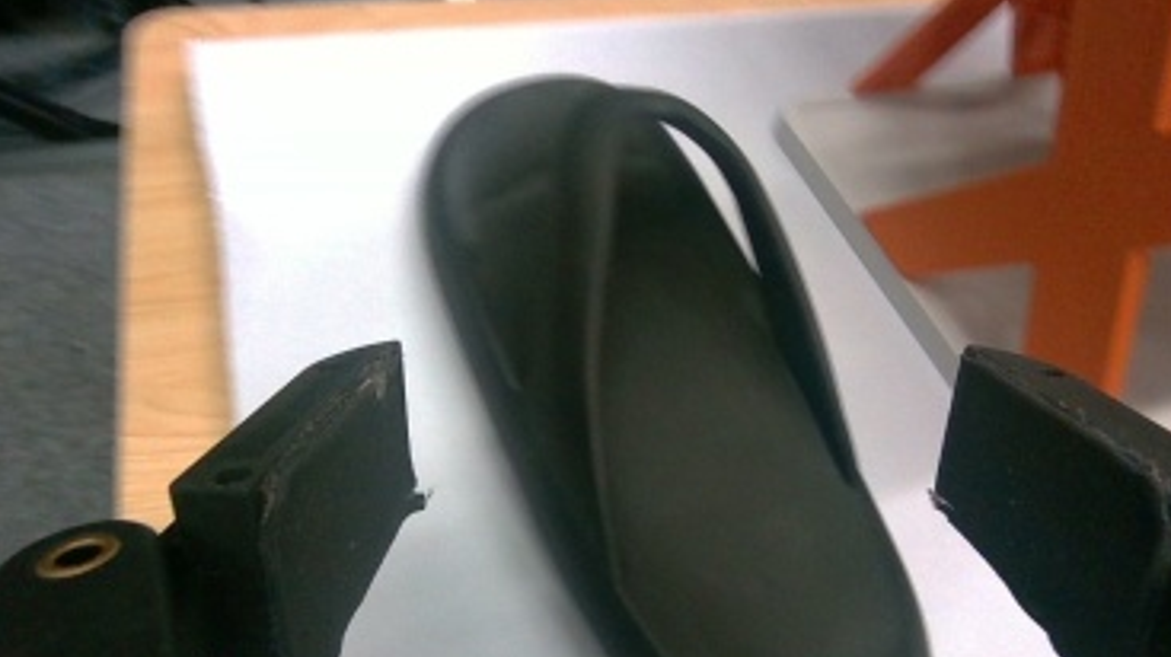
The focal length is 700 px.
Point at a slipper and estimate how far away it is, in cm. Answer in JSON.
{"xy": [649, 352], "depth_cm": 23.0}
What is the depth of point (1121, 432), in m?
0.07
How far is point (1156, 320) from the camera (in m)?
0.29
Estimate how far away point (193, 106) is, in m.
0.33
